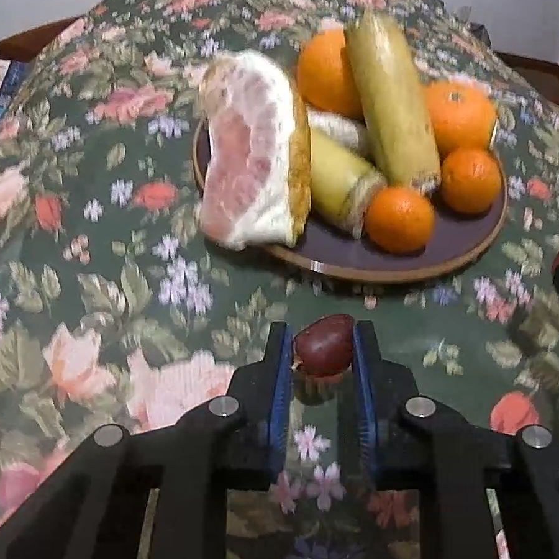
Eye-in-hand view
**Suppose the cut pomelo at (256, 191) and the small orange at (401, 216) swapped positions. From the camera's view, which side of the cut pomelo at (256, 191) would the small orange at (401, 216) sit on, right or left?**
Left

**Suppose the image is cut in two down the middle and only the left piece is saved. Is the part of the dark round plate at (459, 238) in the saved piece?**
No

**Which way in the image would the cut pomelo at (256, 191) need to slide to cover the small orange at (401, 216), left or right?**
Right

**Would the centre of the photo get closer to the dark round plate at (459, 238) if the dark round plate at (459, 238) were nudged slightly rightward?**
No

